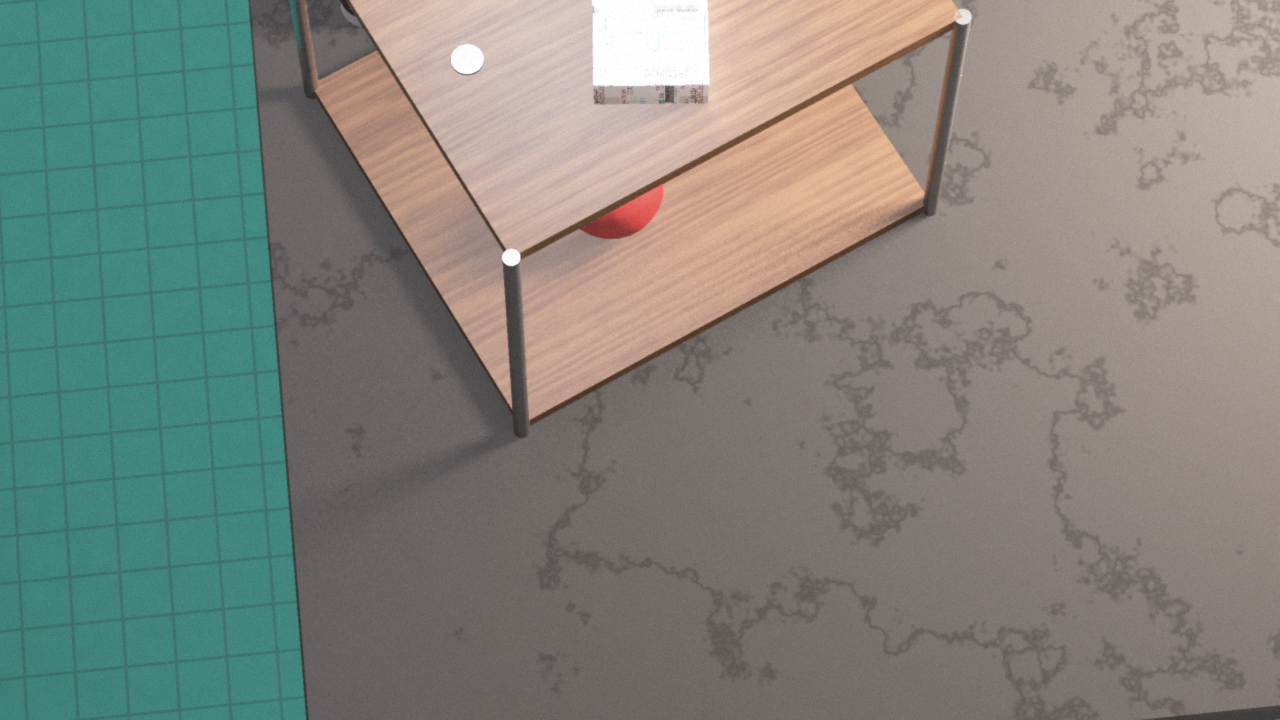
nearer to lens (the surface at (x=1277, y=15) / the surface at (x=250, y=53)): surface at (x=1277, y=15)
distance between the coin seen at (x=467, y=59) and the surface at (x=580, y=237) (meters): 0.3
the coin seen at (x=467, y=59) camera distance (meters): 2.7
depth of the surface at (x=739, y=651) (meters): 2.8
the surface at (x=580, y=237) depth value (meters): 3.0
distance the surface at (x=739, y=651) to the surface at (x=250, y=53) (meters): 1.4
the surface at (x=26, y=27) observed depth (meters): 4.0
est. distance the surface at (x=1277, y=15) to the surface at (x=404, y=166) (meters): 0.7
